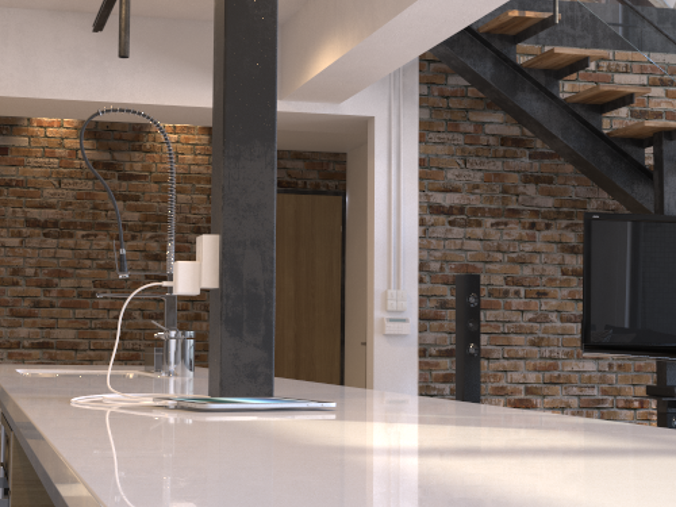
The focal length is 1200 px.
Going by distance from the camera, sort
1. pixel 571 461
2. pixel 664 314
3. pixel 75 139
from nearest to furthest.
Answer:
pixel 571 461 → pixel 664 314 → pixel 75 139

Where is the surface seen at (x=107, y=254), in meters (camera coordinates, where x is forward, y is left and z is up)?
(8.42, 1.64, -0.01)

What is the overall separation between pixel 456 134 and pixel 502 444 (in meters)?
6.16

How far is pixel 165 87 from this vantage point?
6846mm

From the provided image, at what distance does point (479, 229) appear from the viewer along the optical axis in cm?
738

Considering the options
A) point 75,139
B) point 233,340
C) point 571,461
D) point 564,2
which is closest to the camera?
point 571,461

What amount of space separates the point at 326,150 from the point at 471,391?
106 inches

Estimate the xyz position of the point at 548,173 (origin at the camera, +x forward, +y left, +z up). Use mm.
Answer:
(7541, -1276, 489)

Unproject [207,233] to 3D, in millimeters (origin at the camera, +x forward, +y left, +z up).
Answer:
(8650, 946, 147)

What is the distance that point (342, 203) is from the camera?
354 inches

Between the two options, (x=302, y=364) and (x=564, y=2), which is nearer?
(x=564, y=2)

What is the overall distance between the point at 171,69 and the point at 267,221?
4.88m

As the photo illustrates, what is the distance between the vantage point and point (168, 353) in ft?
11.1

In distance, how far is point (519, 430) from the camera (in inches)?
59.9

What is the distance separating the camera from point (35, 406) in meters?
1.81

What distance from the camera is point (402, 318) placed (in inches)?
282

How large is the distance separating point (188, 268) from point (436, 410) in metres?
0.52

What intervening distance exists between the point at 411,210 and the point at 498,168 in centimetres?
62

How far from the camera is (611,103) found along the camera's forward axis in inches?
274

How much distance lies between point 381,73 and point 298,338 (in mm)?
2940

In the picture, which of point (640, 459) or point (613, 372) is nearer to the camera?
point (640, 459)

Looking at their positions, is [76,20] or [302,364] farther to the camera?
[302,364]

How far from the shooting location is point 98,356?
8.35 meters
